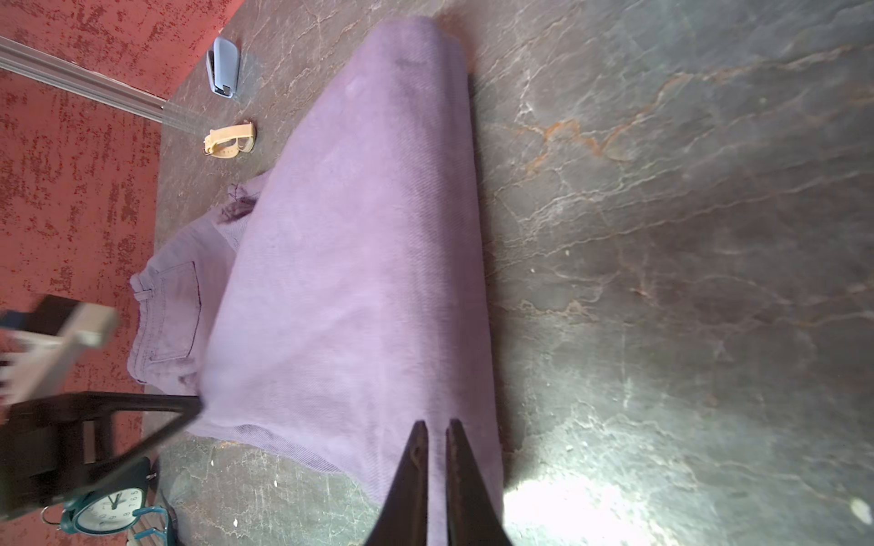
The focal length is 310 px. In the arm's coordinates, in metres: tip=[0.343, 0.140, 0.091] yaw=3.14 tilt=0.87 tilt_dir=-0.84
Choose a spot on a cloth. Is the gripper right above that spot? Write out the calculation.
Cloth: pixel (354, 283)
Going straight down, the gripper lands at: (524, 389)
Gap right in the picture ~ -0.077 m
Gap up in the picture ~ 0.052 m
Picture right, in the arm's axes = (cos(yaw), sin(yaw)) = (cos(3.14), sin(3.14)) = (-1.000, 0.002)
Picture up, in the arm's axes = (-sin(yaw), cos(yaw)) = (-0.002, -1.000)
Move = gap right * picture right + gap up * picture up = -0.077 * (-1.000, 0.002) + 0.052 * (-0.002, -1.000) = (0.077, -0.052) m
Target = tip + move = (0.343, 0.140) + (0.077, -0.052) = (0.420, 0.088) m
Distance to move = sqrt(0.077**2 + (-0.052)**2) = 0.093 m
Lined up (within 0.02 m)? 0.093 >= 0.02, so no
